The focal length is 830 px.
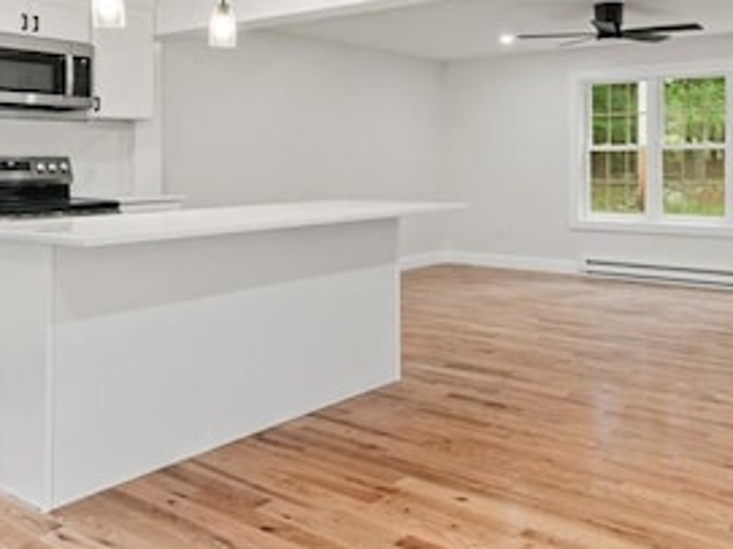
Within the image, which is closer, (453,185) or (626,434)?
(626,434)

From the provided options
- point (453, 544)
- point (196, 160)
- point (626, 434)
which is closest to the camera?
point (453, 544)

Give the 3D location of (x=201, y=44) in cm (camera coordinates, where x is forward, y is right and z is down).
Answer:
(628, -125, -177)

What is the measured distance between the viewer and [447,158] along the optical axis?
9190 mm

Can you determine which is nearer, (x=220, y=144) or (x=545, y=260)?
(x=220, y=144)

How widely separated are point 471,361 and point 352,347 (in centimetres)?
98

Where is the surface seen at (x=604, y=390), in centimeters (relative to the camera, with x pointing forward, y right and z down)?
(422, 120, 57)

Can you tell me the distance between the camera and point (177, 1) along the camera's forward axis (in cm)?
573

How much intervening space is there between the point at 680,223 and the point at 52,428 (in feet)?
20.3

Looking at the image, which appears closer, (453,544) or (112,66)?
(453,544)

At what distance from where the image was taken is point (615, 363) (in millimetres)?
4747

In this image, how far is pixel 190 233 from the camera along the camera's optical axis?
2.94m

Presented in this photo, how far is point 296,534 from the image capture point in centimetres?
274

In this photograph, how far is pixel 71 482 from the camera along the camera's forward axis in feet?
9.97

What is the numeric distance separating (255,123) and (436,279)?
2.31 meters

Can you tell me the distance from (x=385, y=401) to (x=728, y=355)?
2.18 meters

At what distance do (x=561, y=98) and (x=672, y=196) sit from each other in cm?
147

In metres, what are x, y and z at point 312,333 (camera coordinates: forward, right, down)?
(3.95, -0.24, 0.26)

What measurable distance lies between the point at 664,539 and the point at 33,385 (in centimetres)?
212

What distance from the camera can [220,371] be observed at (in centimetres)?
353

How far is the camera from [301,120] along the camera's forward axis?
744cm

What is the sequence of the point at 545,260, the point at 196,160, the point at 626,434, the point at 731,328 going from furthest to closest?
the point at 545,260, the point at 196,160, the point at 731,328, the point at 626,434

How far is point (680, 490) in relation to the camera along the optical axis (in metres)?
2.97
